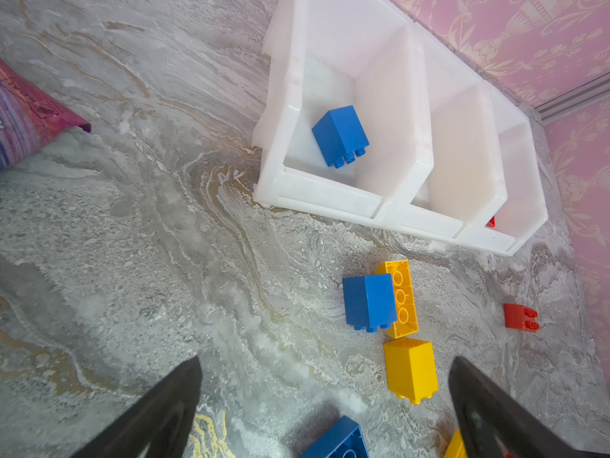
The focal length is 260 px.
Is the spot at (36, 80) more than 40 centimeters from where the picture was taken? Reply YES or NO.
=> NO.
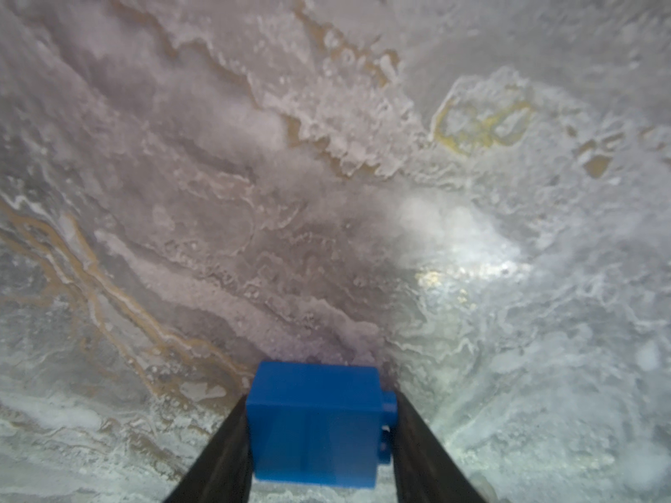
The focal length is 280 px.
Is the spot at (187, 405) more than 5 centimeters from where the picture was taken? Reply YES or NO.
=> YES.
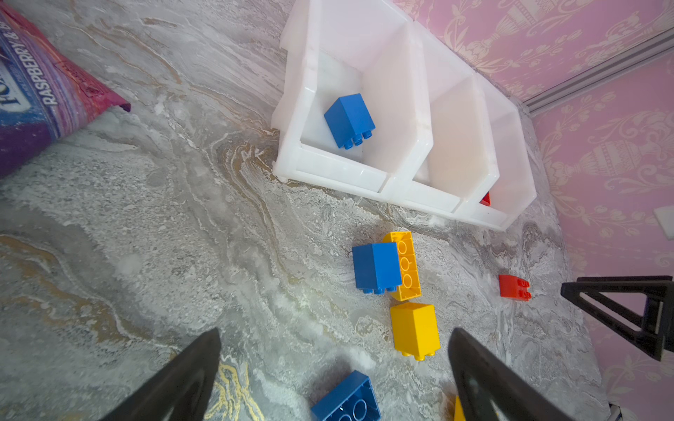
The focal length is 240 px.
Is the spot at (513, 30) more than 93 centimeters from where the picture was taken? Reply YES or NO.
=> NO.
